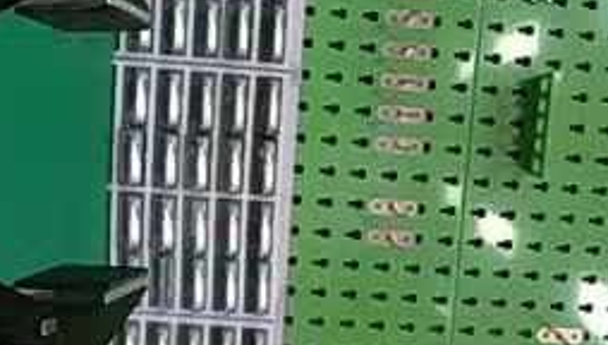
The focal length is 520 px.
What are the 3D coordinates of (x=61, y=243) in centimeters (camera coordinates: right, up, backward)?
(-26.8, -7.8, -61.7)

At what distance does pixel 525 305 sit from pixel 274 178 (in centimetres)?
48.4

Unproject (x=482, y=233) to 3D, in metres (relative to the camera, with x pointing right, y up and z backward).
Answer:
(0.291, -0.100, -0.820)

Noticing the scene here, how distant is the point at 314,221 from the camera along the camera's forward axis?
842 millimetres

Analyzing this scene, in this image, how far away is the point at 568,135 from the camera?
78.7 centimetres

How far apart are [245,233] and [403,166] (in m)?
0.28

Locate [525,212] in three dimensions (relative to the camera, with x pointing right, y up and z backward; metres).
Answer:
(0.361, -0.065, -0.808)

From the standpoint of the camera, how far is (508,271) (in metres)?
0.83

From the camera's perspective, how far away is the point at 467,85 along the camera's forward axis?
31.25 inches

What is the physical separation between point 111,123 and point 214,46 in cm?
16.3

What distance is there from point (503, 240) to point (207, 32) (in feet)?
1.86

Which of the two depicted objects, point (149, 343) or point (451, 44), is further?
point (451, 44)

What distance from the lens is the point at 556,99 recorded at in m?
0.71

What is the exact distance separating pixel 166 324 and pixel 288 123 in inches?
12.25

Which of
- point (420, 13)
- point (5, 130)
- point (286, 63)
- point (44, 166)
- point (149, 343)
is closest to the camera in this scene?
point (5, 130)

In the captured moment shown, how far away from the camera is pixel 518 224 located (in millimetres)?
812

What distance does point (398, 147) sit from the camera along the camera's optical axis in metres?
0.82

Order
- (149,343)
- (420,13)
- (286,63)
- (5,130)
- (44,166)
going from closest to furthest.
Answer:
(5,130), (44,166), (286,63), (149,343), (420,13)

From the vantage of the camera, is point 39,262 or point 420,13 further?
point 420,13

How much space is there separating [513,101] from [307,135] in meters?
0.33

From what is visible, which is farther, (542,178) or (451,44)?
(451,44)

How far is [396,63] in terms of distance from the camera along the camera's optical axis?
80.0 centimetres

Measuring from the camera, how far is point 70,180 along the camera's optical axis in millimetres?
625
